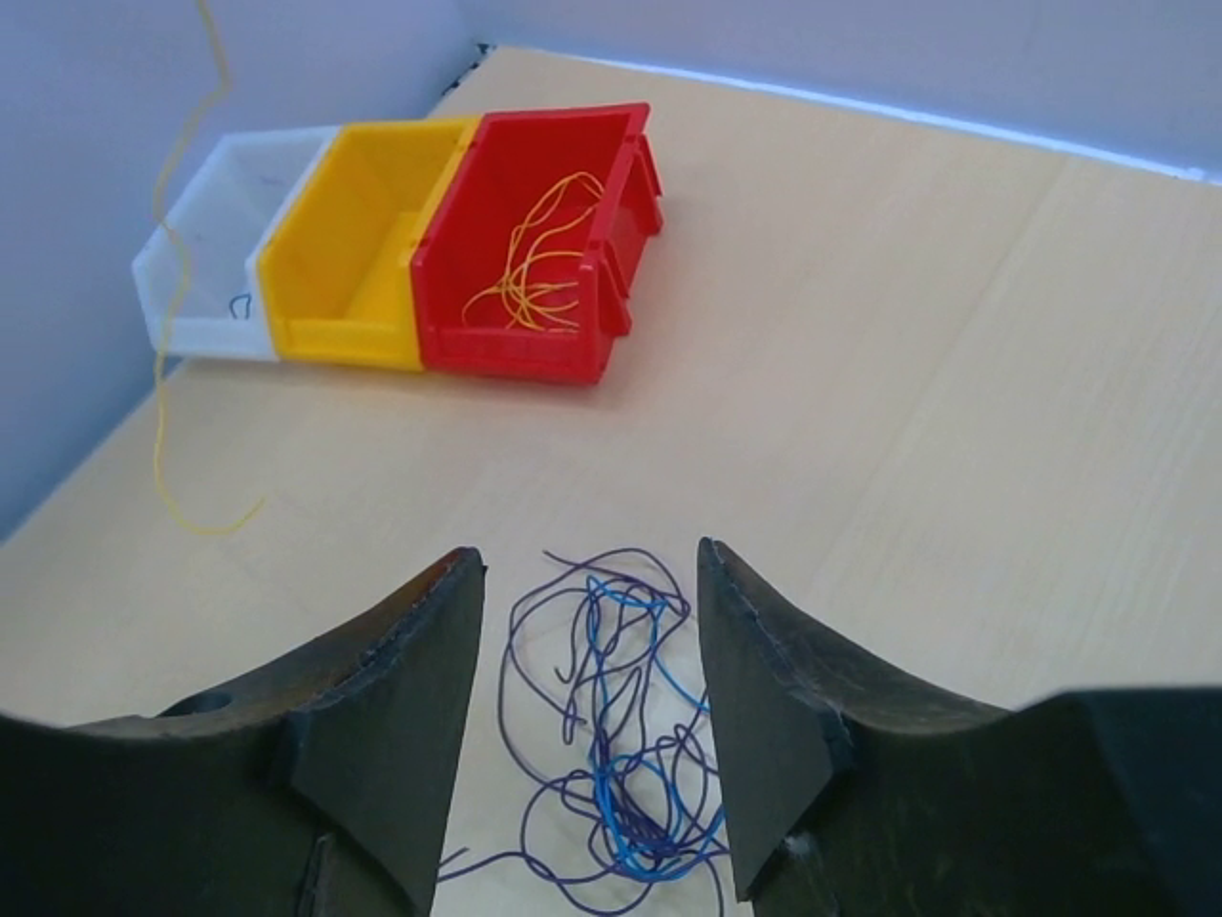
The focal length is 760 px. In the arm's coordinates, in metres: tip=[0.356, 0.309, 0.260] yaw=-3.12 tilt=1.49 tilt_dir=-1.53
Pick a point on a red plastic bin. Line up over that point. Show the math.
Red plastic bin: at (524, 151)
Going straight down, the gripper lands at: (742, 799)
Offset right in the image ≈ -0.095 m
Offset up in the image ≈ 0.400 m
Image right, in the arm's axes = (cos(yaw), sin(yaw)) = (cos(-3.12), sin(-3.12)) = (-1.000, -0.022)
Image up, in the arm's axes = (-sin(yaw), cos(yaw)) = (0.022, -1.000)
Move = offset right · image right + offset up · image up = -0.095 · (-1.000, -0.022) + 0.400 · (0.022, -1.000) = (0.104, -0.398) m
Goal = tip + move = (0.356, 0.309) + (0.104, -0.398) = (0.460, -0.089) m
Length of the move = √(0.104² + (-0.398)²) = 0.411 m
Lined up before moving (within 0.02 m)? 0.411 ≥ 0.02, so no
